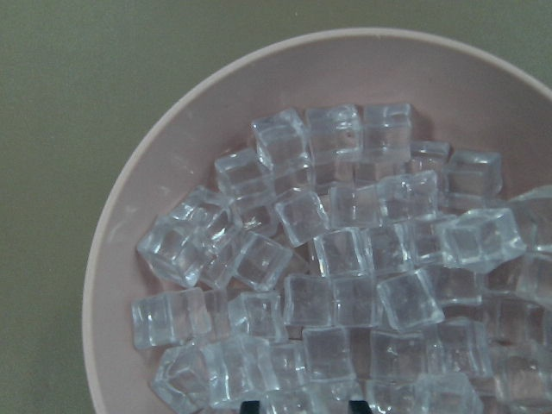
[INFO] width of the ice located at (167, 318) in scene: 0.030m
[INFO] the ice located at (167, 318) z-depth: 0.165m
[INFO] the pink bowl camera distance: 0.164m
